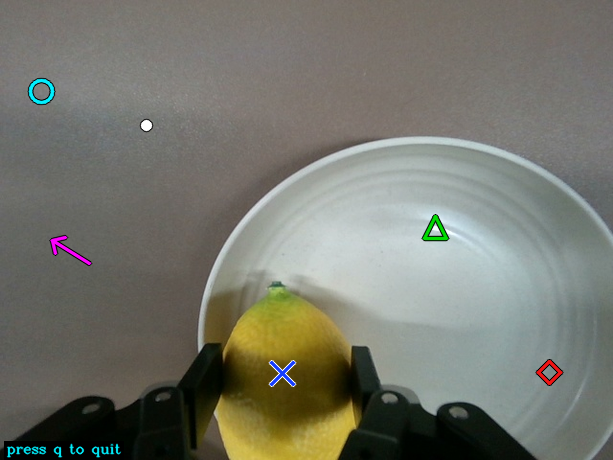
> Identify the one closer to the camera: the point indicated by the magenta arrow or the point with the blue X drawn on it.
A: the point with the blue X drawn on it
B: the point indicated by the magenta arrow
A
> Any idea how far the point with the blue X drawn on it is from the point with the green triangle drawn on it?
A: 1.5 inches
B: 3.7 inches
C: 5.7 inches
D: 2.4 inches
B
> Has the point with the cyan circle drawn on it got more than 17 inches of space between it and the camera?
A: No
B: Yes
A
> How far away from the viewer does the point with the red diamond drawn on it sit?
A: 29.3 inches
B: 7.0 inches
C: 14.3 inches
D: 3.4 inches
B
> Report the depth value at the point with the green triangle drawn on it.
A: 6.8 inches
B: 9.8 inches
A
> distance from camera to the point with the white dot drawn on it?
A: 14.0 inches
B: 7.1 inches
B
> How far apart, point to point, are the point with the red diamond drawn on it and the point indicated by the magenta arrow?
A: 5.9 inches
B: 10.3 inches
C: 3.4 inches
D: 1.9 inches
B
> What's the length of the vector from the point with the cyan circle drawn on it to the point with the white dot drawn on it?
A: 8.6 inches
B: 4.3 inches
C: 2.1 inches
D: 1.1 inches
C
